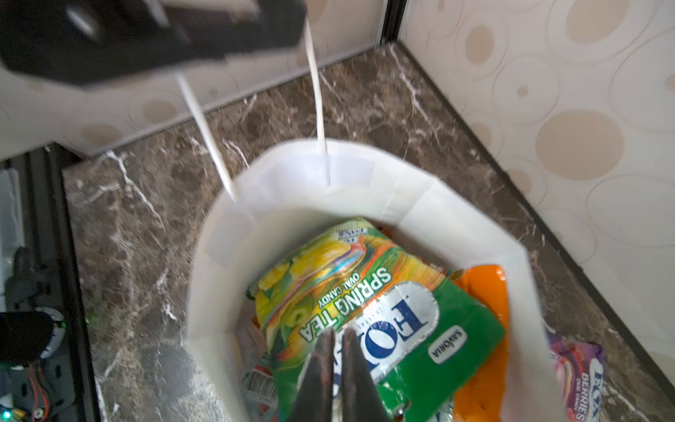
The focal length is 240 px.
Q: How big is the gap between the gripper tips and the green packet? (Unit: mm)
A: 73 mm
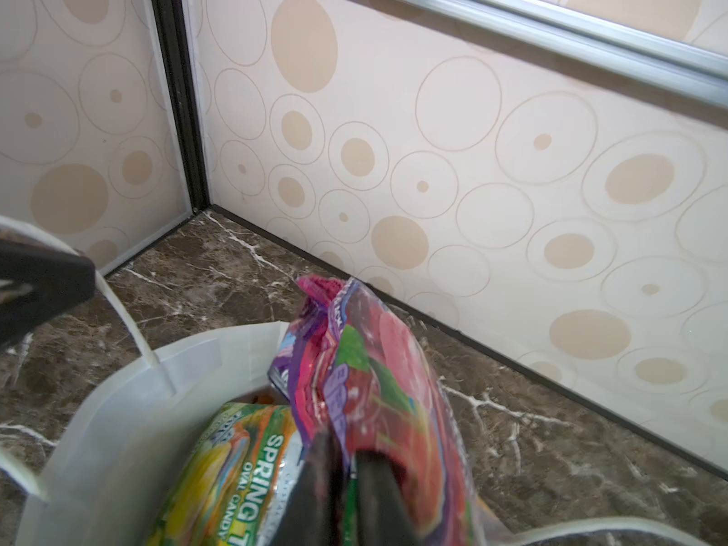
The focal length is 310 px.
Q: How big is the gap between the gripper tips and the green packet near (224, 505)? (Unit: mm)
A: 125 mm
